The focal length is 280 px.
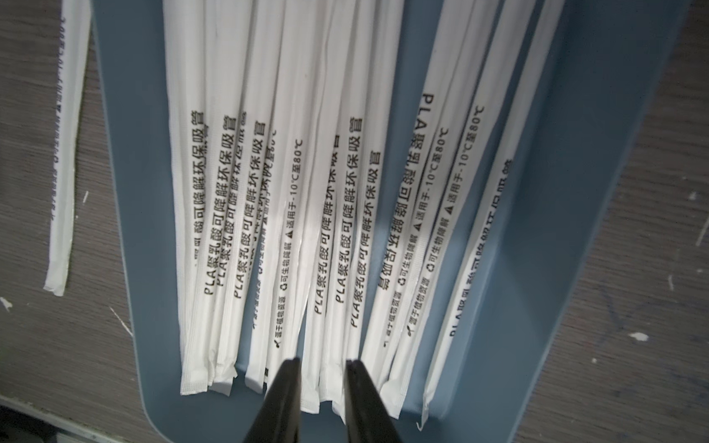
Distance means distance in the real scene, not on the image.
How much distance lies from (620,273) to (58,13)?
309 mm

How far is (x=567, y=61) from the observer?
0.374 feet

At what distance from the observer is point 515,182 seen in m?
0.131

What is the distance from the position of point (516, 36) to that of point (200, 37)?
129 millimetres

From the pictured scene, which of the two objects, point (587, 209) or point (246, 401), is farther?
point (246, 401)

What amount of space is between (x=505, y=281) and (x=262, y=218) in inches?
4.86

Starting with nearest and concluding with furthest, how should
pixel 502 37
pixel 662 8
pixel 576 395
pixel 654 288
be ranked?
pixel 662 8 → pixel 502 37 → pixel 654 288 → pixel 576 395

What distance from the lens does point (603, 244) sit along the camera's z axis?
0.468 feet

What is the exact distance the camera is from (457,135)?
0.406 feet

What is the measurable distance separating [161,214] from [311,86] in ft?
0.307

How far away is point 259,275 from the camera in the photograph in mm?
154

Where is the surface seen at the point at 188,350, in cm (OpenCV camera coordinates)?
(-9.8, 7.0, 15.9)

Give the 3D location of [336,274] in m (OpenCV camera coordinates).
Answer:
(-0.010, 0.026, 0.148)

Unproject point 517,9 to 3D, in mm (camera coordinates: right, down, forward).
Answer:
(60, -74, 107)

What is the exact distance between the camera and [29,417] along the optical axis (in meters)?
0.233

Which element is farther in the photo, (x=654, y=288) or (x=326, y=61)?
(x=654, y=288)

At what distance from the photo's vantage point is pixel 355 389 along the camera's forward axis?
0.078 metres

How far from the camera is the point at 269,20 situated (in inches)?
4.48

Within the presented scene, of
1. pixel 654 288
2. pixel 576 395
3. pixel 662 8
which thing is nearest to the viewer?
pixel 662 8

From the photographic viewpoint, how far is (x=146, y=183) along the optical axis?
0.121 metres

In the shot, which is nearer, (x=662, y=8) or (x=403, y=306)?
(x=662, y=8)

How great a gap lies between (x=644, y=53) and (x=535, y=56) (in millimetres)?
31

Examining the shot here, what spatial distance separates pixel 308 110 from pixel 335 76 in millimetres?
18
